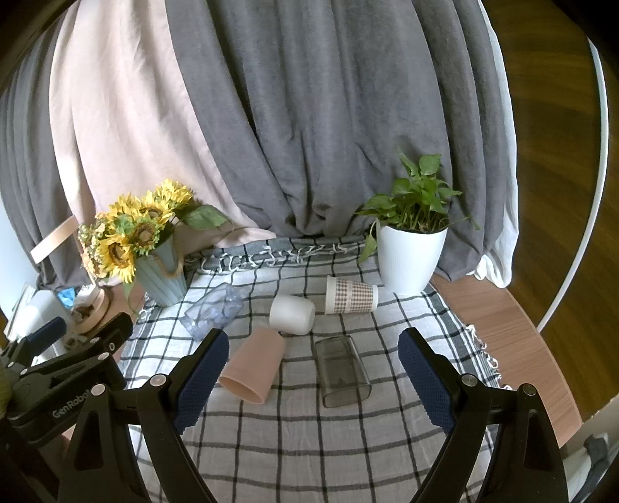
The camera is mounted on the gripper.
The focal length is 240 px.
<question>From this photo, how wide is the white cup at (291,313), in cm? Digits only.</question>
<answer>7.6</answer>
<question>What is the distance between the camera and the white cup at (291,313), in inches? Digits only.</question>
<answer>15.2</answer>
